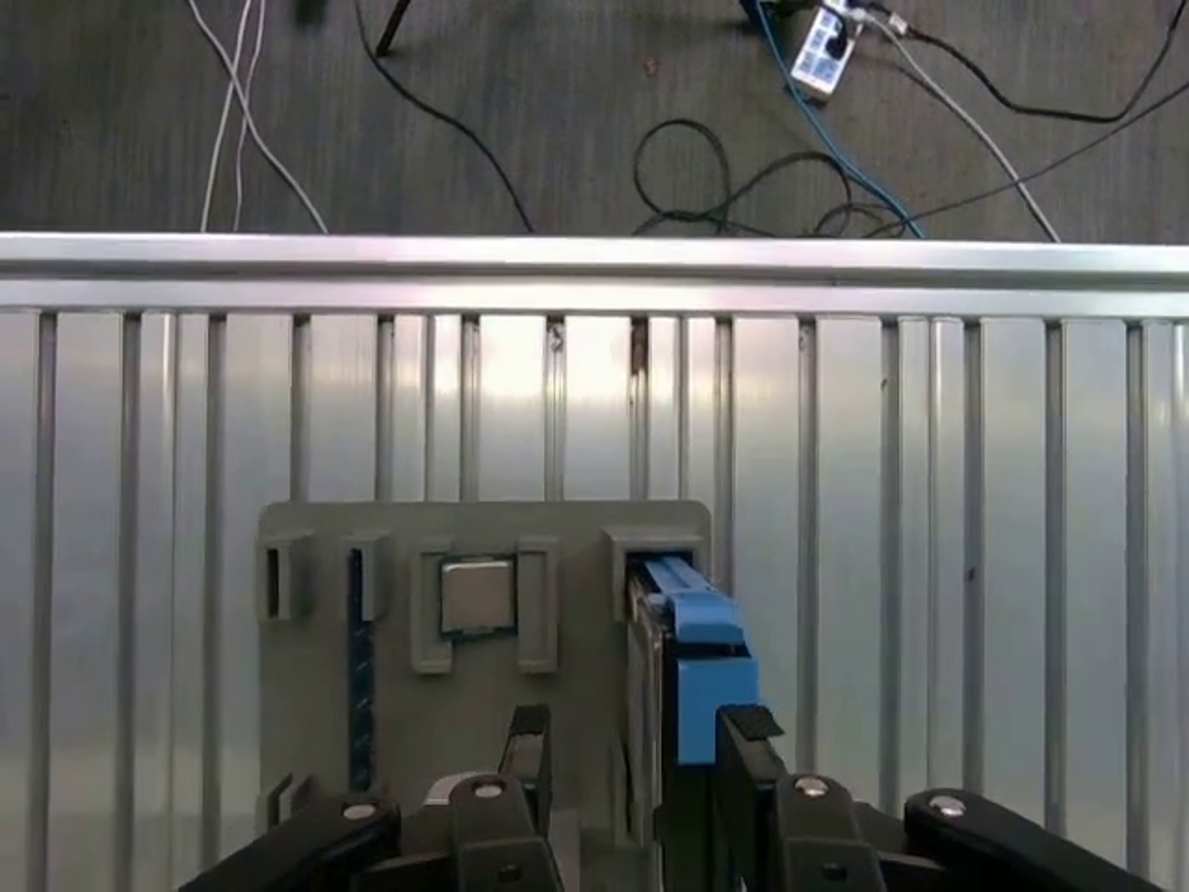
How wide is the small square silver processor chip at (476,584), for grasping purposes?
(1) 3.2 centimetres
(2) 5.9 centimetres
(1)
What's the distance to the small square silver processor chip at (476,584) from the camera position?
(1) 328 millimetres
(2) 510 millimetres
(1)
